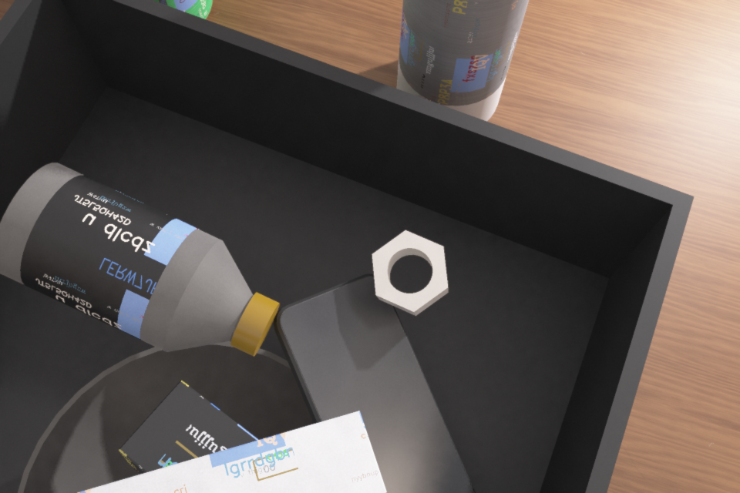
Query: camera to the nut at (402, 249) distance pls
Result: Its depth is about 0.427 metres.
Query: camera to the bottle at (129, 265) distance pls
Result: Its depth is about 0.377 metres.
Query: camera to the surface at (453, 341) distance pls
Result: Its depth is about 0.514 metres.
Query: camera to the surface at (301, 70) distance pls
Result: Its depth is about 0.454 metres.
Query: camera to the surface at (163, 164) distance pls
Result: Its depth is about 0.560 metres.
